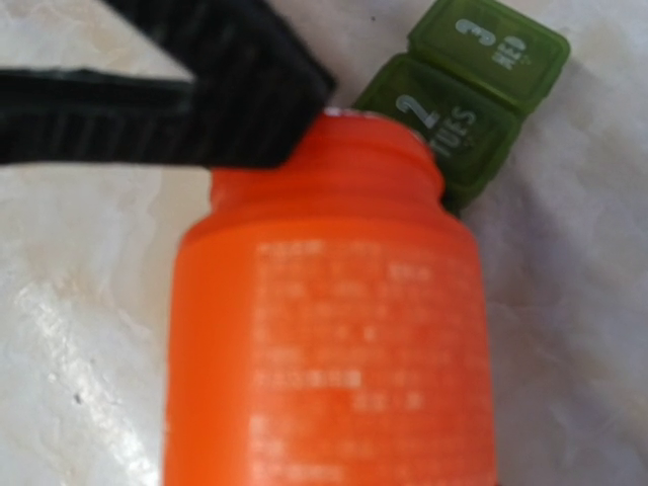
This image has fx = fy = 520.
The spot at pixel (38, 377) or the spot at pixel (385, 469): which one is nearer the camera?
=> The spot at pixel (385, 469) is the nearer one.
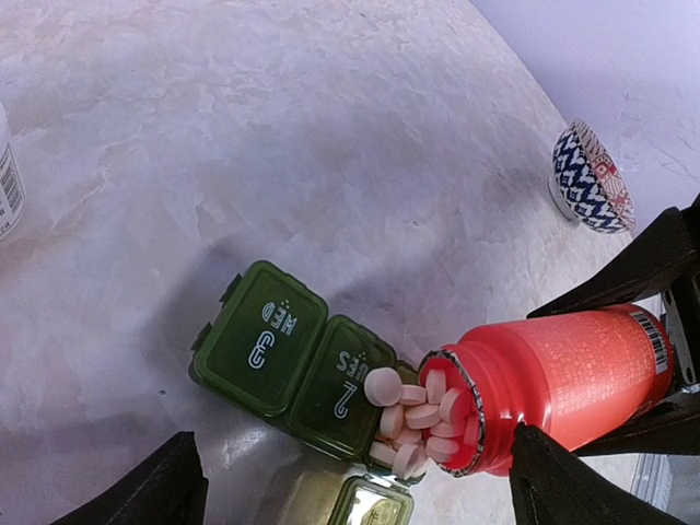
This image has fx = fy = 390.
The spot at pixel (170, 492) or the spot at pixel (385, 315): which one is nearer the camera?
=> The spot at pixel (170, 492) is the nearer one.
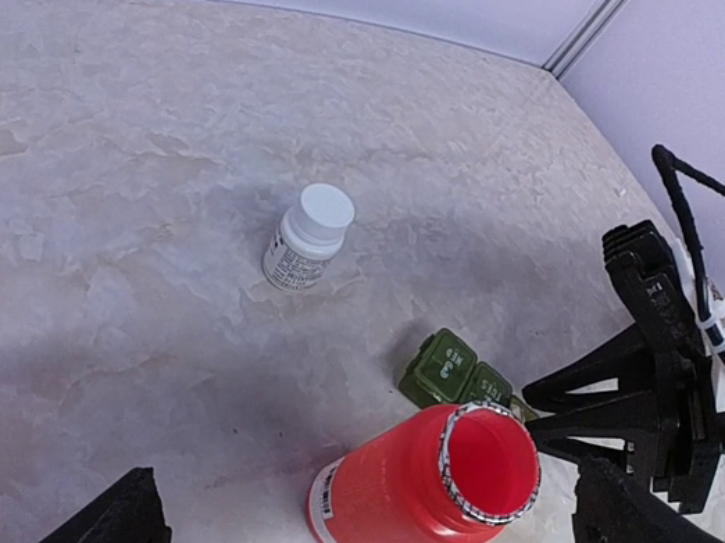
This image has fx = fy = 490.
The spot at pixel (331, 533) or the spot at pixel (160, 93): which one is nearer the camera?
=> The spot at pixel (331, 533) is the nearer one.
